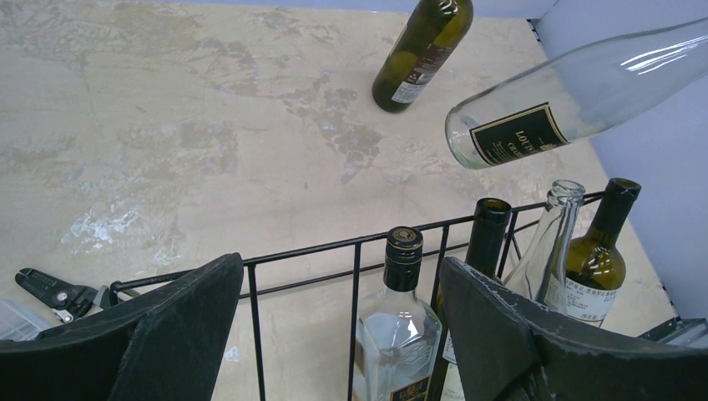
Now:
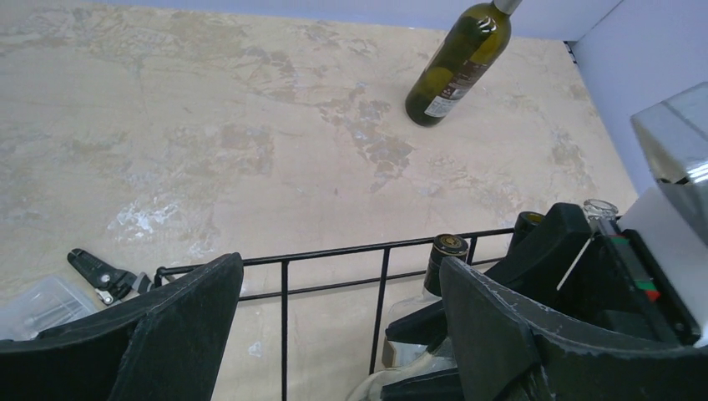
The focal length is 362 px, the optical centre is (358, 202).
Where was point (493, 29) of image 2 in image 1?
[455, 11]
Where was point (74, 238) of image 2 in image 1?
[24, 256]
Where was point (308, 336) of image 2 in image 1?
[286, 336]
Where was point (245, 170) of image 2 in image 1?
[208, 170]
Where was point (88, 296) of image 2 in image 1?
[44, 317]
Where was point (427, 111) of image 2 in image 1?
[395, 97]
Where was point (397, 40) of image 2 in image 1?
[360, 25]
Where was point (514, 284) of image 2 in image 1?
moved
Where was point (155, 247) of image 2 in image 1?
[116, 258]
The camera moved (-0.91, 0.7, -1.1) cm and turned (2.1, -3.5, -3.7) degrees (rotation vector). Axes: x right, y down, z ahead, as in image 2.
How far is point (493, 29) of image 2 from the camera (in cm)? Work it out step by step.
In image 1: (455, 11)
Lens distortion: small
Without the rotation = (455, 11) rotated by (-2.1, 3.5, 3.7) degrees = (489, 31)
Parallax in x = 489 - 493 = -4 px, too small to triangulate
Depth by eye ≈ 45.0 cm
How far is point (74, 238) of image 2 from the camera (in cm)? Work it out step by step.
In image 1: (24, 256)
Lens distortion: small
Without the rotation = (24, 256) rotated by (-2.1, 3.5, 3.7) degrees = (58, 246)
Parallax in x = 58 - 74 = -16 px
Pixels from centre = 58 - 358 = -300 px
Depth = (focal length × move right - pixels from centre × move ahead) / parallax = (362 × (-0.91) - (-300) × (-1.1)) / (-16) = (-329.42 - 330) / (-16) = -659.42 / (-16) = 41.2 cm
